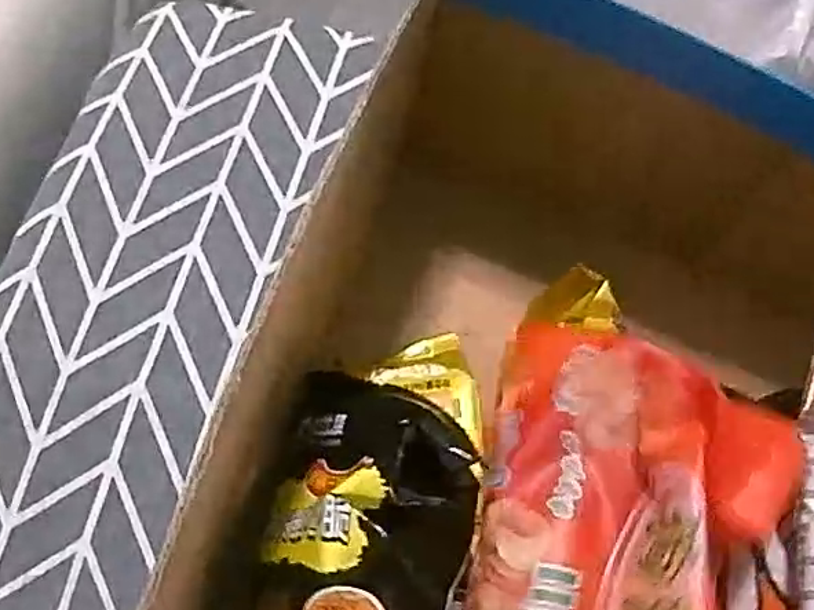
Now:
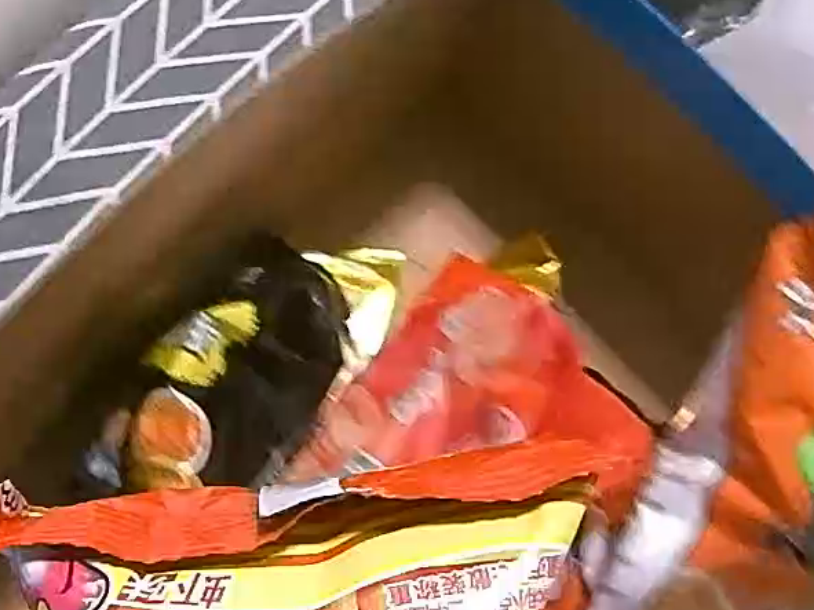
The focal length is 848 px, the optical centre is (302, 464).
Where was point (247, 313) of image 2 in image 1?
[371, 477]
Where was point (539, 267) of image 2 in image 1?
[590, 295]
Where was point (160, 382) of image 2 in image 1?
[310, 580]
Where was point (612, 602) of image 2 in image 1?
out of view
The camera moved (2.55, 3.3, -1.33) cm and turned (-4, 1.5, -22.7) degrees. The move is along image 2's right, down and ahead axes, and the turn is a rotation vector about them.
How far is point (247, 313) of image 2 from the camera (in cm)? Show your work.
Match in image 1: (371, 477)
Lens distortion: small
With the camera's turn undone = (371, 477) rotated by (4, -1.5, 22.7) degrees = (351, 441)
Shift in y = 441 - 313 = 128 px
Pixels from centre = 441 - 464 = -23 px
Depth = (focal length × move down - pixels from centre × move ahead) / shift = (848 × 3.3 - (-23) × (-1.33)) / 128 = (2798.4 - 30.59) / 128 = 2767.81 / 128 = 21.6 cm
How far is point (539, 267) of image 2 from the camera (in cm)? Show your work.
Match in image 1: (590, 295)
Lens distortion: too large to triangulate
Estimated depth ≈ 27.5 cm
